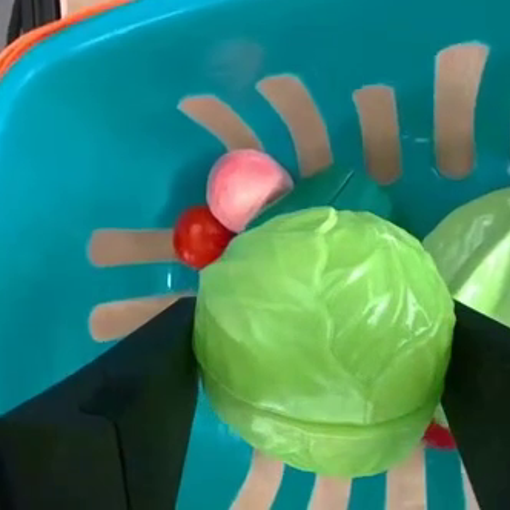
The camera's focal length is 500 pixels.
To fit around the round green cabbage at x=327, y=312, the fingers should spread 4.6 centimeters.
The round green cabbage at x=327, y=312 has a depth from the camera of 8.3 centimeters.
